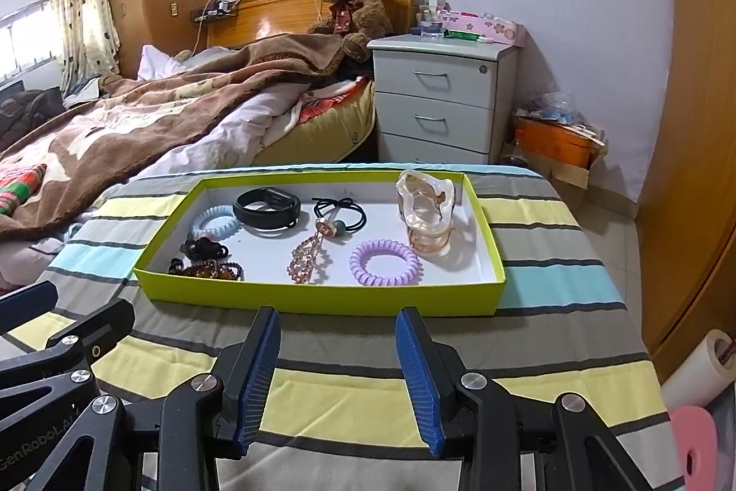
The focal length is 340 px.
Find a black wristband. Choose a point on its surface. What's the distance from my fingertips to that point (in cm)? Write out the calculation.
Where the fingertips would meet: pixel (337, 326), depth ≈ 12.9 cm
Black wristband: pixel (283, 206), depth ≈ 33.4 cm
Forward = object depth - fingertip depth = 33.4 - 12.9 = 20.5 cm
Right of the fingertips ≈ -5.1 cm
Down from the fingertips ≈ -6.0 cm
Straight-line distance = √(forward² + right² + down²) = √(20.5² + (-5.1)² + (-6.0)²) = 22.0 cm
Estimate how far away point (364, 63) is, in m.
1.072
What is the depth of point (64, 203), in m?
0.523
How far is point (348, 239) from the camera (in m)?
0.298
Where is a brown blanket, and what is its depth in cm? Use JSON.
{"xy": [100, 143], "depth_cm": 72.2}
